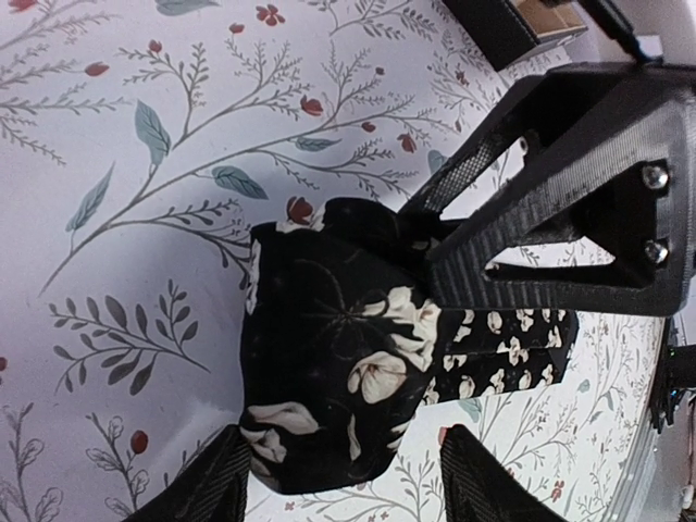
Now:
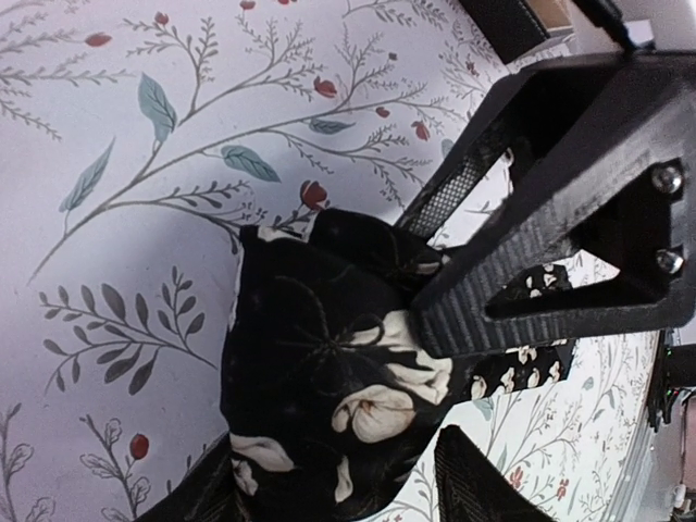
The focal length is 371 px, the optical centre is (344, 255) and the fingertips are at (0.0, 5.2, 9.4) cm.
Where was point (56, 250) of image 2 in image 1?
[63, 266]
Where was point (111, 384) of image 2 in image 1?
[114, 385]
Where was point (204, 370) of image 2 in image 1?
[198, 373]
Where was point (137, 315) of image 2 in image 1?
[137, 324]
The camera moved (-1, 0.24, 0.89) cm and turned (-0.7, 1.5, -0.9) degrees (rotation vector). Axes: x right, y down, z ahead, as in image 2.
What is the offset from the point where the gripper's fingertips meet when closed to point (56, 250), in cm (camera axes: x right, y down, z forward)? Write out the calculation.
Same point in image 1: (63, 266)
Lens distortion: too large to triangulate
Depth by eye ~ 8.5 cm
Right of the camera ~ -8.4 cm
Down from the camera ~ -0.1 cm
Offset = (right, down, depth) - fingertips = (-8.4, -0.1, 8.5) - (0.0, 5.2, 9.4) = (-8.4, -5.3, -0.9) cm
Between the fingers? no
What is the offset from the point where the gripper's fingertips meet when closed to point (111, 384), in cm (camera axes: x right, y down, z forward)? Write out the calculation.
Same point in image 1: (114, 385)
Lens distortion: too large to triangulate
Depth by eye ~ 8.7 cm
Right of the camera ~ -6.6 cm
Down from the camera ~ 3.7 cm
Offset = (right, down, depth) - fingertips = (-6.6, 3.7, 8.7) - (0.0, 5.2, 9.4) = (-6.6, -1.5, -0.7) cm
Between the fingers? no
